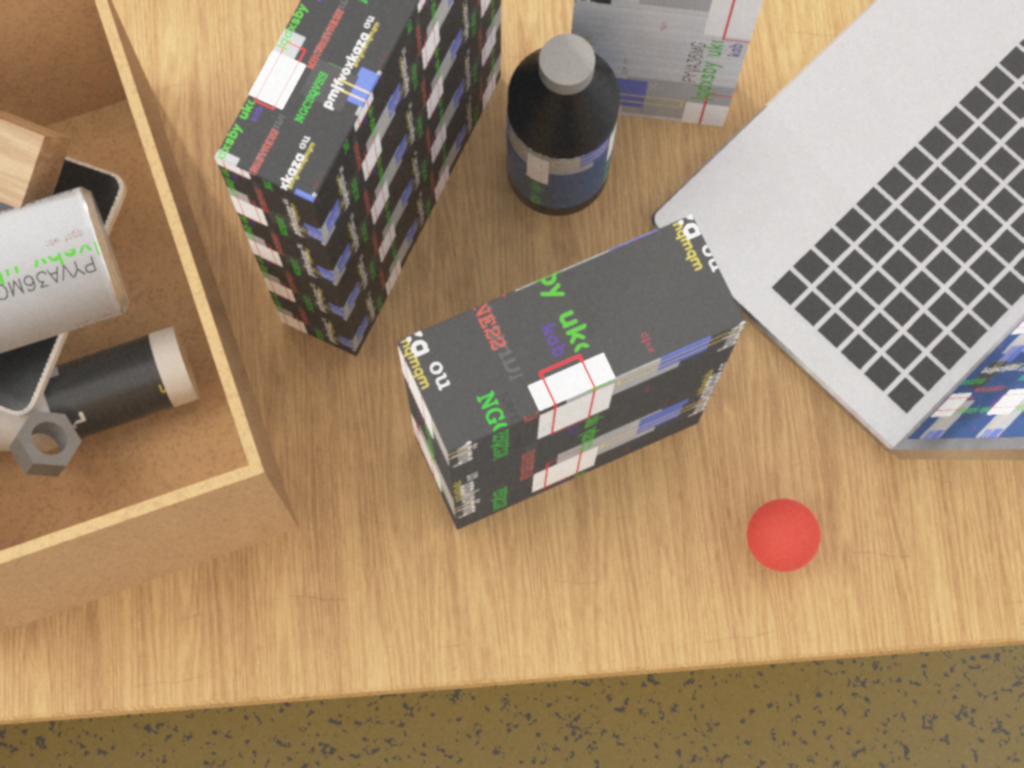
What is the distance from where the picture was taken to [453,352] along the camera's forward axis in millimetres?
896

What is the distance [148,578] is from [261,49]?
1.122 ft

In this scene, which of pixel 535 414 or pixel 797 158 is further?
pixel 797 158

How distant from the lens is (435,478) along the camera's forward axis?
1087 mm

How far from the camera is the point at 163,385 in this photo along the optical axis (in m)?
1.07

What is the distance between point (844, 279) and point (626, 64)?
0.19 meters

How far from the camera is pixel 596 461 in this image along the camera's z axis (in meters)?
1.09

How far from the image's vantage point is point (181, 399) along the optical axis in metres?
1.09

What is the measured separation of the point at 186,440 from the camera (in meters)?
1.11

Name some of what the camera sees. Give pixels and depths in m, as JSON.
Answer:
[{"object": "ball", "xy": [783, 535], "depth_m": 1.058}, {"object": "bottle", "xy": [561, 126], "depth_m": 1.026}]

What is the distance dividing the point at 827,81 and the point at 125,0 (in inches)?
17.62

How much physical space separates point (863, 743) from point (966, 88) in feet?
2.83

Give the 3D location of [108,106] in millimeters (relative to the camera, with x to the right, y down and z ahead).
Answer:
(-253, -174, 1160)

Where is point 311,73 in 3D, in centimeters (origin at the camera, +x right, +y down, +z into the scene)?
(-9.4, -14.6, 87.0)

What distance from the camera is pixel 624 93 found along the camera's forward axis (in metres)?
1.13

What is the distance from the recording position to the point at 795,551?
105.9cm

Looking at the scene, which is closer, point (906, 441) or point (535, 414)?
point (535, 414)
